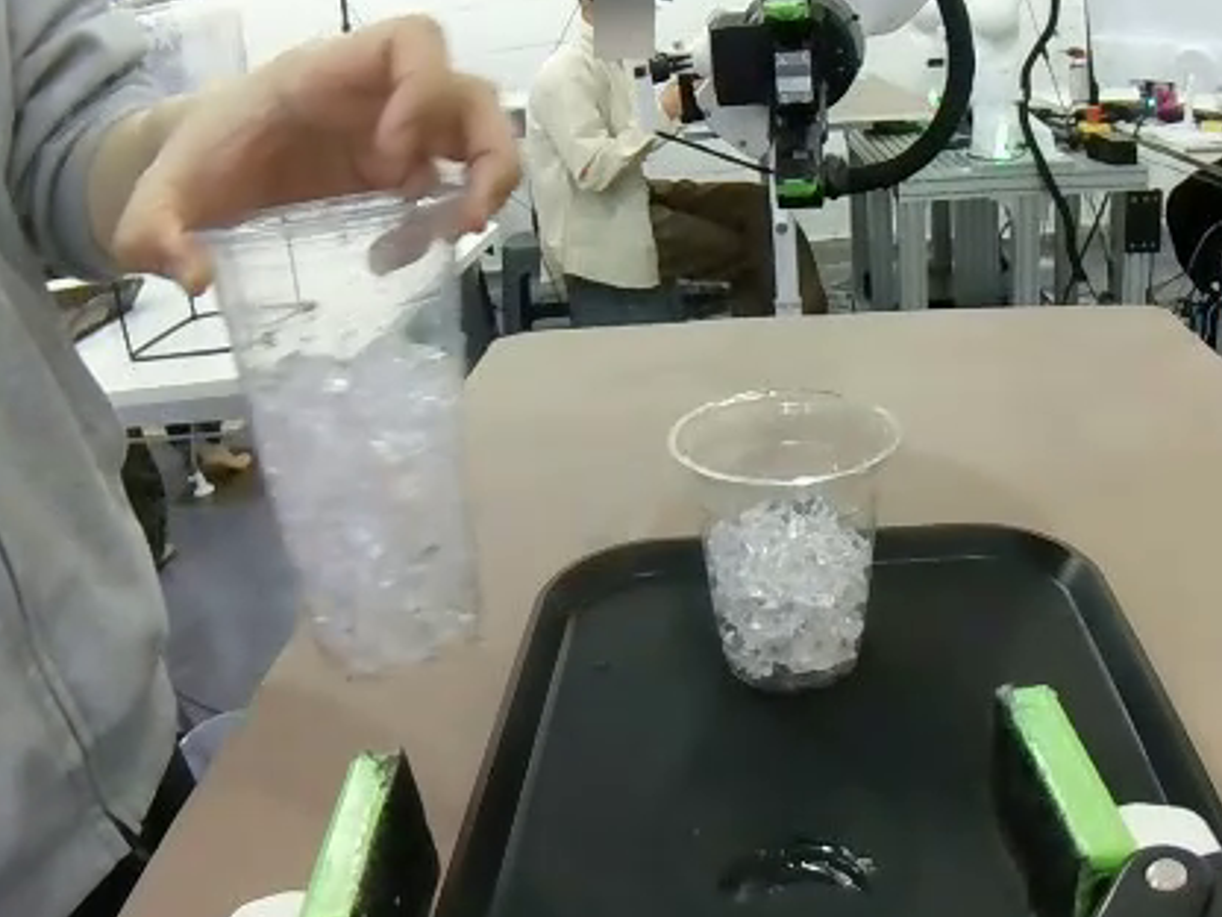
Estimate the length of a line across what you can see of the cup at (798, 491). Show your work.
True span ≈ 12.3 cm
Edges: (773, 393), (845, 671)
Span in the image = sqrt((845 - 773)^2 + (671 - 393)^2) = 287 px
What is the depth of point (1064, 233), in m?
2.295
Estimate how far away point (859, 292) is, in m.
2.884
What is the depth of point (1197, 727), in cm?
38.2
